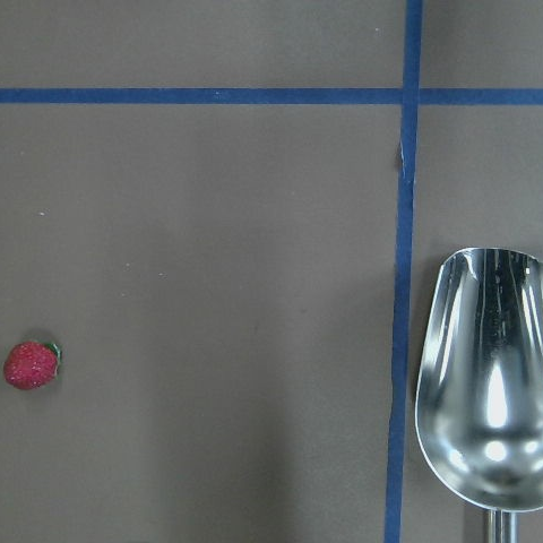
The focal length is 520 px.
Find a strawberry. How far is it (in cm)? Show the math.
Location: (32, 364)
Edges: (28, 389), (34, 342)
Apparent span = √((34 − 28)² + (389 − 342)²) = 47 px
Physical span ≈ 3.0 cm
Distance = focal length × physical span ÷ apparent span = 520 × 3.0 ÷ 47 = 33.2 cm
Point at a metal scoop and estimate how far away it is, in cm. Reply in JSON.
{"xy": [505, 412], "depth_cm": 30.9}
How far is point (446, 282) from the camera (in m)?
0.324
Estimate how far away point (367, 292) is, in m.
0.338
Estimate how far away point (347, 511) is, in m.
0.344
